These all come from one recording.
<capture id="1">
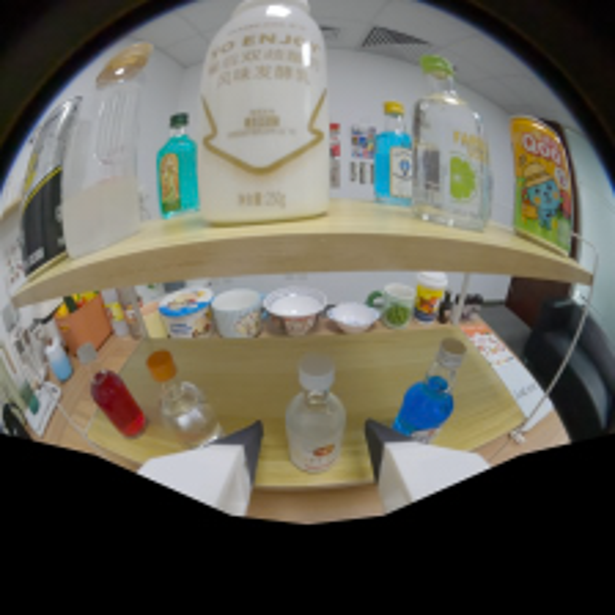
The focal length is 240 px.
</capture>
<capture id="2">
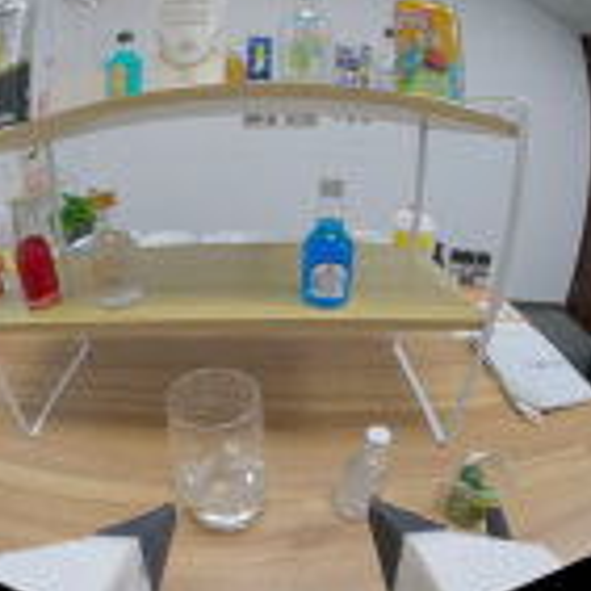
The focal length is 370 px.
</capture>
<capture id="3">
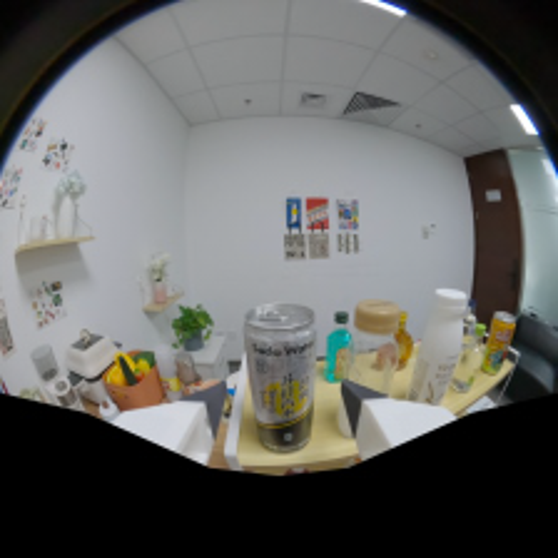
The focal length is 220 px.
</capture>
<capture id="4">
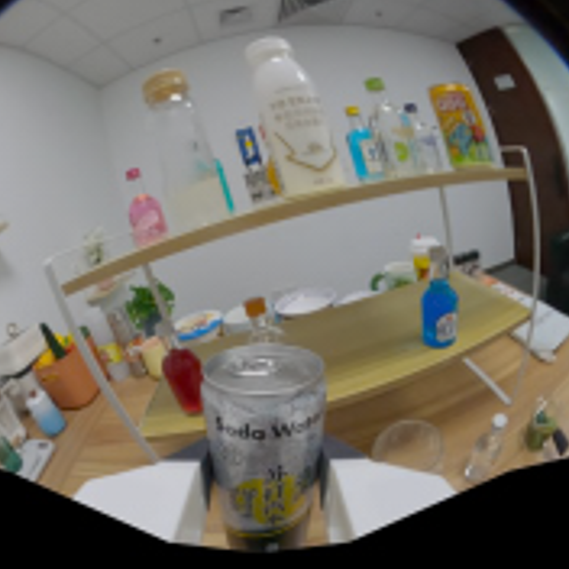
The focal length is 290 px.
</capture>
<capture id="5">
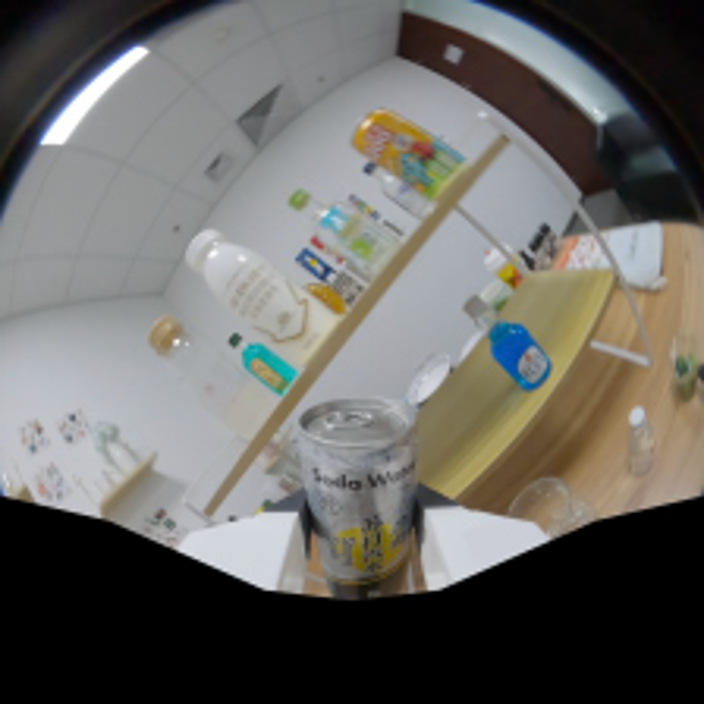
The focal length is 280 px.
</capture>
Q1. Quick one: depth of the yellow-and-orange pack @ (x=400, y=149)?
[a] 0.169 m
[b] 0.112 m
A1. [a]

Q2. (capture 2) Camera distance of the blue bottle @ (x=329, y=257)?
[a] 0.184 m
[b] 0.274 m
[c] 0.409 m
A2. [b]

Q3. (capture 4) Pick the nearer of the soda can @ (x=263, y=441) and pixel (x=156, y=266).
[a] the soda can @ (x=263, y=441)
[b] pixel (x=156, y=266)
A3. [a]

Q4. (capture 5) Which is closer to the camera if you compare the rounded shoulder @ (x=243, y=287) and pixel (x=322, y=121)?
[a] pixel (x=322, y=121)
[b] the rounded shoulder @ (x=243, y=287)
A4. [b]

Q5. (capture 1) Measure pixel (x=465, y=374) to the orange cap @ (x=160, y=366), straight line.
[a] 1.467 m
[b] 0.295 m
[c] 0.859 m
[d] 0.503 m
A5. [b]

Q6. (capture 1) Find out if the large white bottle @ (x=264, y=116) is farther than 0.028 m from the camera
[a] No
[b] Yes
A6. [b]

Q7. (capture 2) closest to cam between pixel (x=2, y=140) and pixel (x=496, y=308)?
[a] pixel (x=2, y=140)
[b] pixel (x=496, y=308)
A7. [a]

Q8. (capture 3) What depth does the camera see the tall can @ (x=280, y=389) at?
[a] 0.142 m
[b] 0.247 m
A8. [a]

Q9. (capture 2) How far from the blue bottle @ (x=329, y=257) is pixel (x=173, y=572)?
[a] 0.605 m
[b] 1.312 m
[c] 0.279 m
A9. [c]

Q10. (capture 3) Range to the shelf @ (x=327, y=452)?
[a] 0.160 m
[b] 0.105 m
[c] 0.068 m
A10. [a]

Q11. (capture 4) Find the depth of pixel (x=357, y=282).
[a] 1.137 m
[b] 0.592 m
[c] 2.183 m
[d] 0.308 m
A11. [c]

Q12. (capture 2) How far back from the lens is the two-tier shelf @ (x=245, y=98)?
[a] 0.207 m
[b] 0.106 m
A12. [a]

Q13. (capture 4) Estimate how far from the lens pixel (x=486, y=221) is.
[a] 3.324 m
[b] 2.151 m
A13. [b]

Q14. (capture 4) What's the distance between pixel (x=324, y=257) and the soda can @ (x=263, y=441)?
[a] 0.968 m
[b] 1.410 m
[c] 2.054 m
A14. [c]

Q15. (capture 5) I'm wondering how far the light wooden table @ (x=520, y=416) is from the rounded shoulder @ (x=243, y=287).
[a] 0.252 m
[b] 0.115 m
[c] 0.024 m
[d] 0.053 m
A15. [a]

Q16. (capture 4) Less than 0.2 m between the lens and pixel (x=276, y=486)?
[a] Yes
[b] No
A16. [a]

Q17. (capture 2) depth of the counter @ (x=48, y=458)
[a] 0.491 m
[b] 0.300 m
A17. [b]

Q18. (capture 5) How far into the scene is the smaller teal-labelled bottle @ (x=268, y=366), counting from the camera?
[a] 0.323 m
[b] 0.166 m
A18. [a]

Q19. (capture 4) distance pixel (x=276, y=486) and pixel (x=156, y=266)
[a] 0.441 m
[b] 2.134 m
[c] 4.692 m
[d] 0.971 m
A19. [b]

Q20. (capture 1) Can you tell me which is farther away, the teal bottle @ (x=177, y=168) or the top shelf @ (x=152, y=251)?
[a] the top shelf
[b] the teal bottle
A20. [b]

